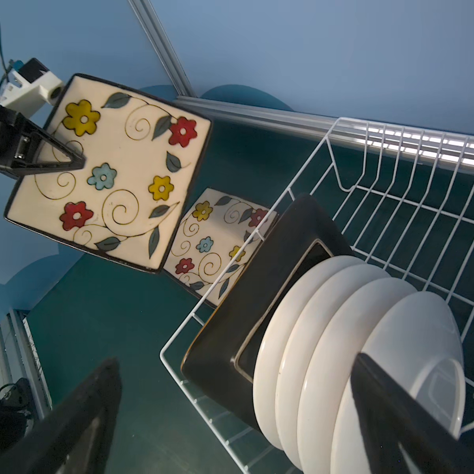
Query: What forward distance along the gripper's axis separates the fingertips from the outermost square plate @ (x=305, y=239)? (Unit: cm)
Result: ~16.4 centimetres
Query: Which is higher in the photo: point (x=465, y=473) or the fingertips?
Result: the fingertips
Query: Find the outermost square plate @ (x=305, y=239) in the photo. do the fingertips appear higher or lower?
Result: lower
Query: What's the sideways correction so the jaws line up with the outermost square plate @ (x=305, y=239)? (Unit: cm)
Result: 7.3 centimetres to the right
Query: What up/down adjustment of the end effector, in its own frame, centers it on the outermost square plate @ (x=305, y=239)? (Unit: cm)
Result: 4.3 centimetres down
